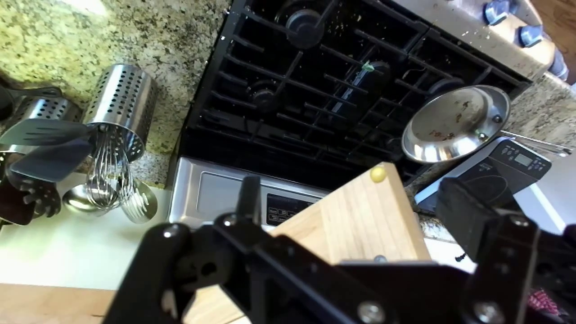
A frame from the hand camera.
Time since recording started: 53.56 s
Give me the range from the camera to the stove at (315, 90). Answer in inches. 30.5 inches
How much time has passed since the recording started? 53.56 seconds have passed since the recording started.
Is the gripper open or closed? The gripper looks open, with its dark fingers spread apart.
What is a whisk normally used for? A whisk is normally used for beating or mixing ingredients such as eggs or batter.
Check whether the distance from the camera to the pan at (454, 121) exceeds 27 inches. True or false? true
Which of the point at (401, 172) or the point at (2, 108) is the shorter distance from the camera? the point at (2, 108)
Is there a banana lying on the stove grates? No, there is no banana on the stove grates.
